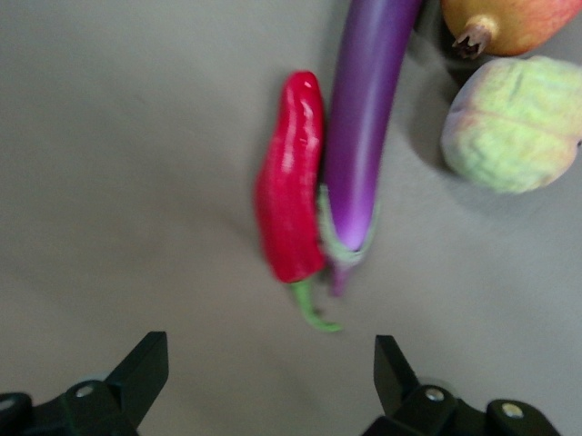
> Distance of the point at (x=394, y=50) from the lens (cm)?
20.0 cm
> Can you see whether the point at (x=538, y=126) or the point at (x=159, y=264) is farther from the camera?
the point at (x=159, y=264)
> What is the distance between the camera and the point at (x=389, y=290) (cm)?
26.5 cm
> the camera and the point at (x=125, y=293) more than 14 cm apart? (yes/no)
yes
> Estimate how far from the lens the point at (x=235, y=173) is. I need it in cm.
24.9 cm
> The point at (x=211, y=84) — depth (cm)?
23.6 cm
